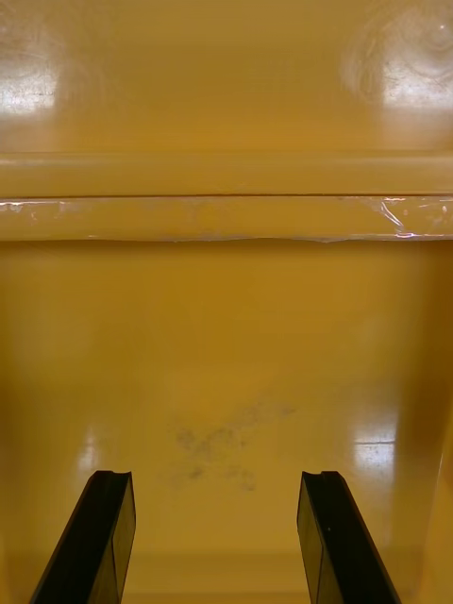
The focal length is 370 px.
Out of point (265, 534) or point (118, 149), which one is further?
point (265, 534)

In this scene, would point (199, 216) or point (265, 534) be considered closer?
point (199, 216)

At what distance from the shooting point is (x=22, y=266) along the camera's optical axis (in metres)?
0.20

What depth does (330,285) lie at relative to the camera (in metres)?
0.21

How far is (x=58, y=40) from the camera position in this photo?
175 millimetres

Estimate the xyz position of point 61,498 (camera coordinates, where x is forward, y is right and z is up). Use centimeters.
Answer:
(24.7, -10.5, -13.2)

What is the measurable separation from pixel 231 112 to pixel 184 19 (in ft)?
0.15

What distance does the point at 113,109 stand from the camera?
0.18 m

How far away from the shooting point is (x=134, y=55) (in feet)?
0.58

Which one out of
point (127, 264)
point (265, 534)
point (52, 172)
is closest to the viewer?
point (52, 172)

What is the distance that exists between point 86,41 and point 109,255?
0.337ft

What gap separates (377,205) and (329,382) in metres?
0.12

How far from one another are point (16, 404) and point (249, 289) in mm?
160

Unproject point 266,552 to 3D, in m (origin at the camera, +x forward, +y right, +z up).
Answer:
(0.261, 0.034, -0.178)

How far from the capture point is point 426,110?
0.18 m

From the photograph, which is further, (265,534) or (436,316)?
(265,534)

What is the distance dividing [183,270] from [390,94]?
0.14 m

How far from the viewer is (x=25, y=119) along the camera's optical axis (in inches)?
7.24

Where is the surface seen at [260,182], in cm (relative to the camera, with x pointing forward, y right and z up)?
(13.2, 1.5, 4.2)

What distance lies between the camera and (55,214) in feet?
0.44

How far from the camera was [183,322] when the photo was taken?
0.21 m

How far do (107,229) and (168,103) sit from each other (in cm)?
8.6

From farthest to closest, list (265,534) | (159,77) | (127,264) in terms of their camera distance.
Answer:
(265,534) → (127,264) → (159,77)
